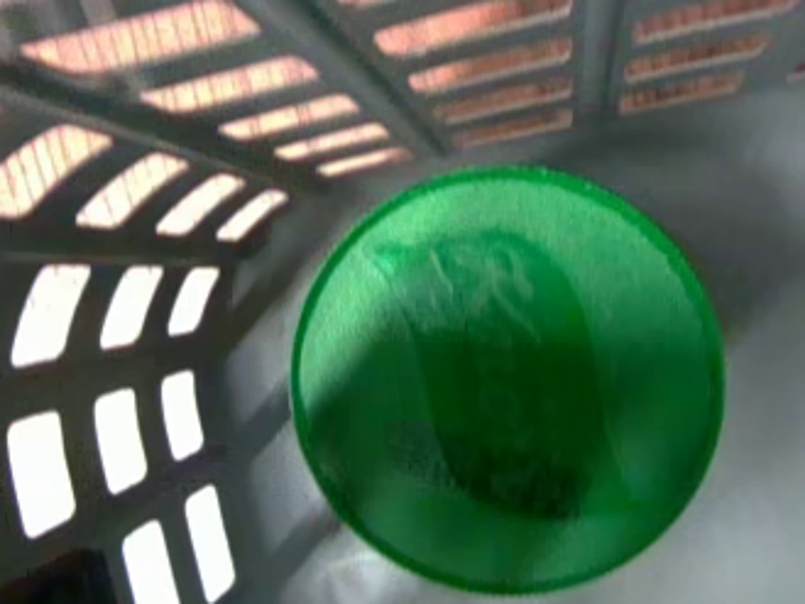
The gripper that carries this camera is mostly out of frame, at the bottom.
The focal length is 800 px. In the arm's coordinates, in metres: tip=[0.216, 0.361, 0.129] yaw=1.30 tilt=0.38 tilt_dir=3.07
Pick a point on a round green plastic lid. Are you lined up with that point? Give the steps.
Round green plastic lid: pixel (507, 346)
Spot straight below the gripper: (480, 517)
Gap right in the image ≈ 0.004 m
Gap up in the image ≈ 0.027 m
Image right, in the arm's axes = (cos(yaw), sin(yaw)) = (cos(1.30), sin(1.30)) = (0.267, 0.964)
Image up, in the arm's axes = (-sin(yaw), cos(yaw)) = (-0.964, 0.267)
Move = gap right * image right + gap up * image up = 0.004 * (0.267, 0.964) + 0.027 * (-0.964, 0.267) = (-0.025, 0.011) m
Goal = tip + move = (0.216, 0.361) + (-0.025, 0.011) = (0.191, 0.372) m
Distance to move = sqrt((-0.025)^2 + 0.011^2) = 0.027 m
Lined up (within 0.02 m)? 0.027 >= 0.02, so no
